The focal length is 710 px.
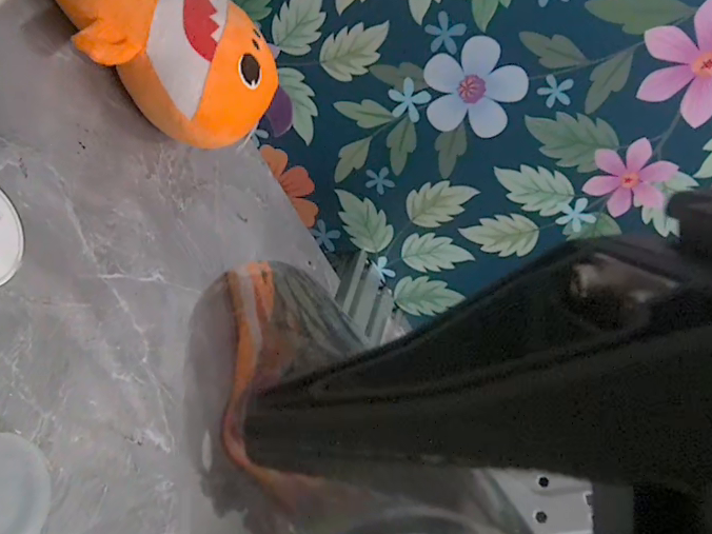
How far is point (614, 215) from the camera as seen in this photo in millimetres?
673

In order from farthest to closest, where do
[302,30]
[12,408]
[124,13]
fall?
[302,30], [124,13], [12,408]

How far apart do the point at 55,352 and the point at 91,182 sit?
4.71 inches

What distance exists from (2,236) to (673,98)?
514 mm

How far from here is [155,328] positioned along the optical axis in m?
0.470

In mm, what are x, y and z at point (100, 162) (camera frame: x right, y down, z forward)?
(-181, -68, 469)

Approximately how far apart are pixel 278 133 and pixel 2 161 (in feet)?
1.101

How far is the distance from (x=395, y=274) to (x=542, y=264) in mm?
637

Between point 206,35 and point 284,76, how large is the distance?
207 millimetres

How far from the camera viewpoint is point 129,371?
1.433 ft

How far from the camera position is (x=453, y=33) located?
0.614 m

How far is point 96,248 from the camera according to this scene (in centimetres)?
44.2

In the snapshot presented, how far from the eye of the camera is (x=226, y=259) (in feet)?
1.827

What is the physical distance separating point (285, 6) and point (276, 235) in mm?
193

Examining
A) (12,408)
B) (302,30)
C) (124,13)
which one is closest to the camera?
(12,408)

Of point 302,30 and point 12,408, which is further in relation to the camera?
point 302,30

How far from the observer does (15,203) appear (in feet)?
1.295

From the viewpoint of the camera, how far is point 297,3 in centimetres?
62.5

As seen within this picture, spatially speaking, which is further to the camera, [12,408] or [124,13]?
[124,13]

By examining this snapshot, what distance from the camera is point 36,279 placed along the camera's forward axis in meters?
0.393

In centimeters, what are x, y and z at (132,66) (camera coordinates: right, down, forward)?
(-15.7, -13.0, 46.6)

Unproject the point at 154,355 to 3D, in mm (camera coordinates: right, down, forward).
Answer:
(-139, 56, 462)
